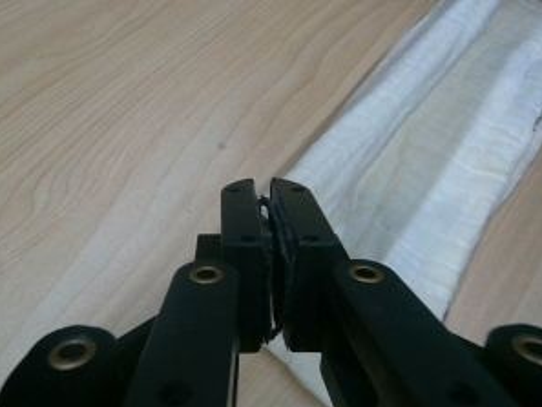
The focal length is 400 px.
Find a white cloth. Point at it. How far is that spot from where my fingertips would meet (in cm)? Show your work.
Where the fingertips would meet: at (267, 245), depth ~ 11.4 cm
White cloth: at (411, 168), depth ~ 20.1 cm
Forward = object depth - fingertip depth = 20.1 - 11.4 = 8.7 cm
Right of the fingertips ~ 8.1 cm
Down from the fingertips ~ -3.3 cm
Straight-line distance = sqrt(forward**2 + right**2 + down**2) = sqrt(8.7**2 + 8.1**2 + (-3.3)**2) = 12.3 cm
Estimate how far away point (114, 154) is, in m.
0.199
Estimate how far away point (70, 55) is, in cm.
23.0
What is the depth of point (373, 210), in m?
0.190
